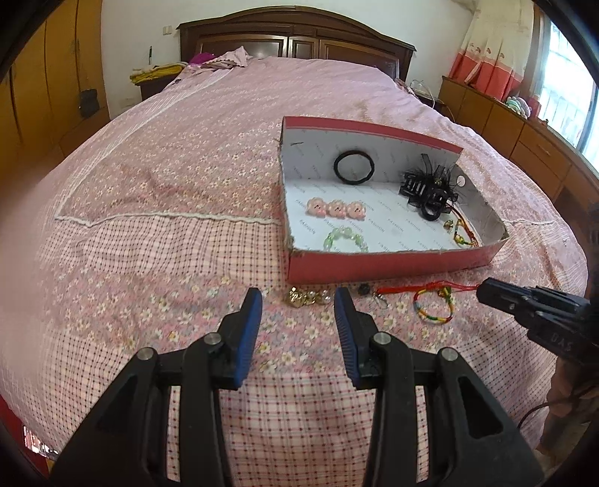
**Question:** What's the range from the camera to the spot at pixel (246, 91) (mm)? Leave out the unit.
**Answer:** 695

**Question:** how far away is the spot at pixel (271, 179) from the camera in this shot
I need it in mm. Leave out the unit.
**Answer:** 297

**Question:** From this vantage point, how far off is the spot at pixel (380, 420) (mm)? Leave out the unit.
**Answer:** 43

